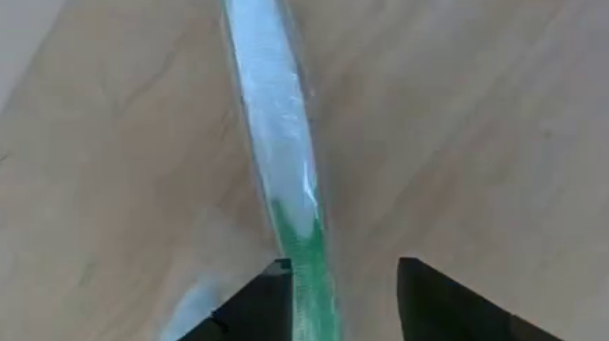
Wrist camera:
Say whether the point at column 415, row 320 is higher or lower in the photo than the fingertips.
lower
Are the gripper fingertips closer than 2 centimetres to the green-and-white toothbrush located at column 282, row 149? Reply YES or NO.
NO
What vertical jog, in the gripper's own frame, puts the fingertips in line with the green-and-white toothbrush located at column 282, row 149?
up 2.7 centimetres
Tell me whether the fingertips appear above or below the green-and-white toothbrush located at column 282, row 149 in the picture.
below
